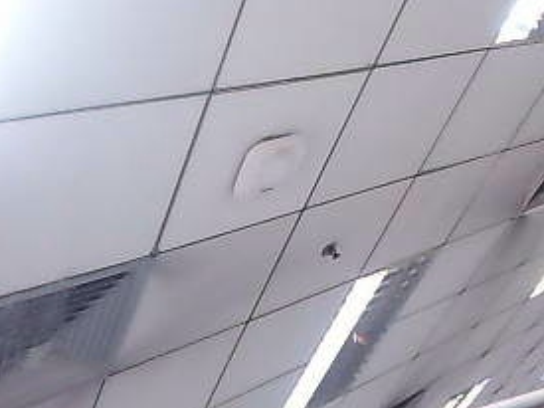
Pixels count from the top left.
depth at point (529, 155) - 12.5 ft
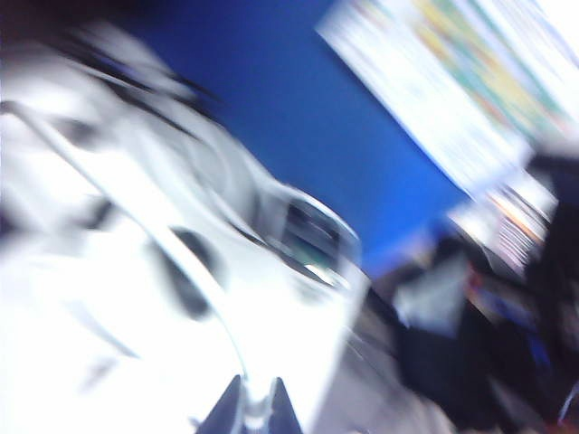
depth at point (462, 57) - 1.7 ft
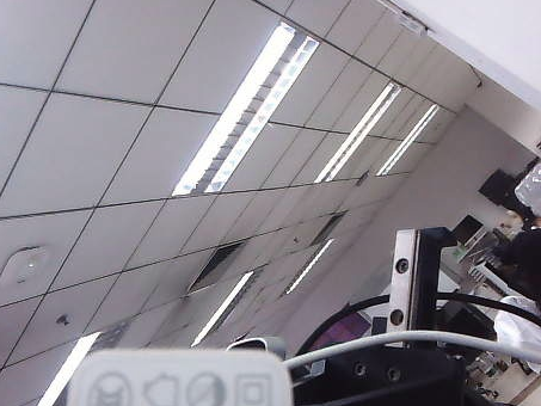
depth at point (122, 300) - 11.6 ft
